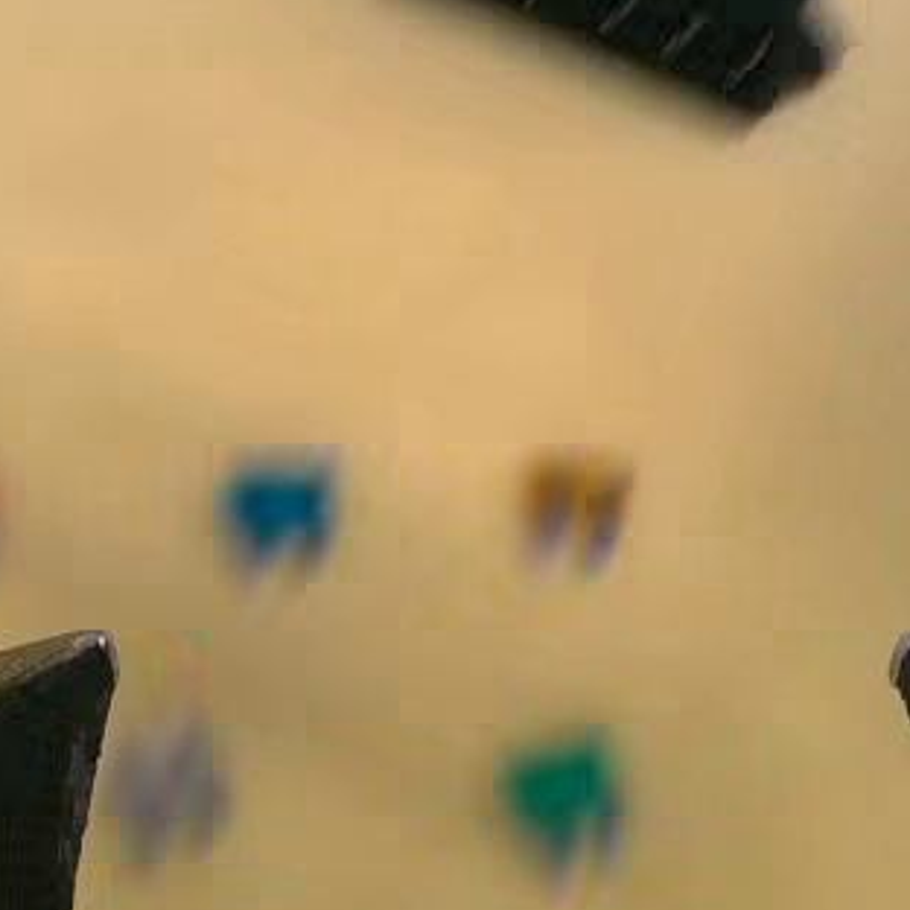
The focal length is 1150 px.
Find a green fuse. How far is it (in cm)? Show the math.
Location: (564, 803)
Opposite edges: (548, 743), (586, 859)
Apparent span = √((586 − 548)² + (859 − 743)²) = 122 px
True span ≈ 1.9 cm
Depth = focal length × true span ÷ apparent span = 1150 × 1.9 ÷ 122 = 17.9 cm
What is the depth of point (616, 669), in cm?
19.5
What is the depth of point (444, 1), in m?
0.263
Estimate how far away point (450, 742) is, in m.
0.186
